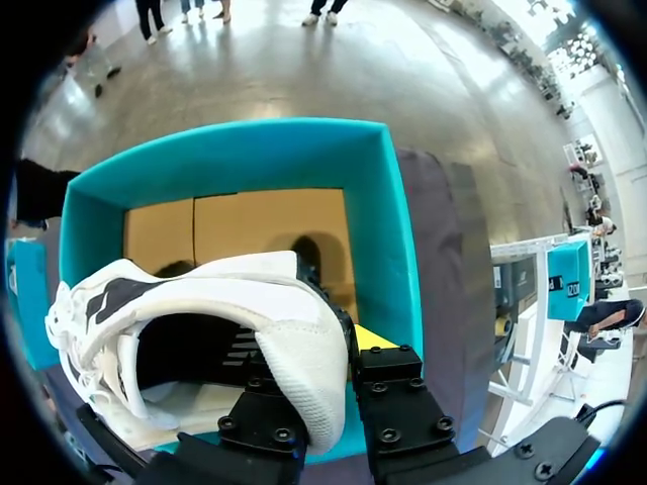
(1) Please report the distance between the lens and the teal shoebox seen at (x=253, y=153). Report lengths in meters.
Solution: Approximately 0.171 m.
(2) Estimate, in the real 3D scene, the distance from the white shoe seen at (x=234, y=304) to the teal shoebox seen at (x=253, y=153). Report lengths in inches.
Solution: Approximately 6.0 in.
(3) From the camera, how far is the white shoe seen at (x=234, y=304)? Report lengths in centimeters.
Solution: Approximately 7.2 cm.
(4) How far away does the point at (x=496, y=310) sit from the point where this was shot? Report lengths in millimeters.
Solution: Approximately 864 mm.
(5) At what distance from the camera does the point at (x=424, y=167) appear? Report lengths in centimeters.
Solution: Approximately 33.9 cm.
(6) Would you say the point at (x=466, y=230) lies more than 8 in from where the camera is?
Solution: Yes.
